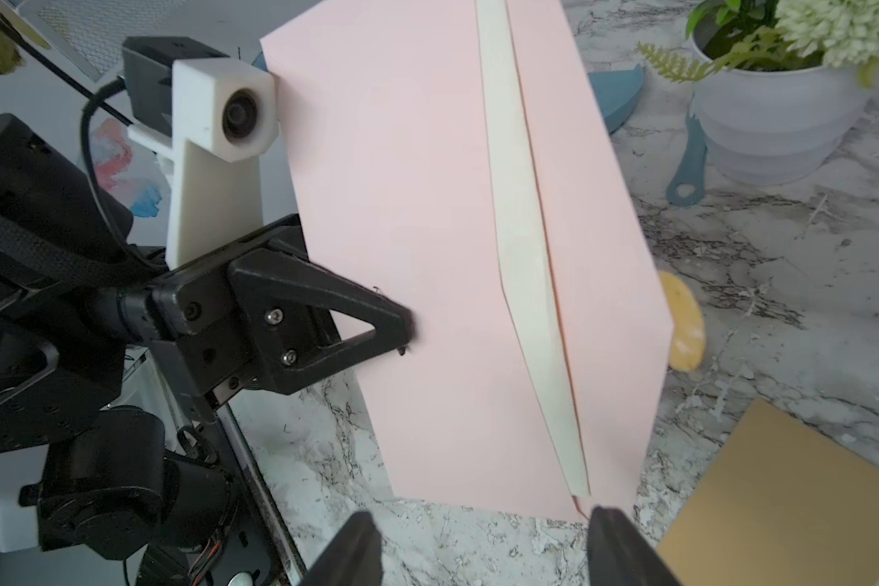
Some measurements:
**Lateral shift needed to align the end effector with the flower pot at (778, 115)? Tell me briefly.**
Approximately 20.6 cm right.

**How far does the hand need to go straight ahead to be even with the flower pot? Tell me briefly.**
About 24.8 cm along the axis.

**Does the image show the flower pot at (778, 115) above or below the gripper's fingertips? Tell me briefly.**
In the image, the flower pot at (778, 115) is above the gripper's fingertips.

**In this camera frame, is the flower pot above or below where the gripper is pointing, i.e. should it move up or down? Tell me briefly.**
Needs to go up.

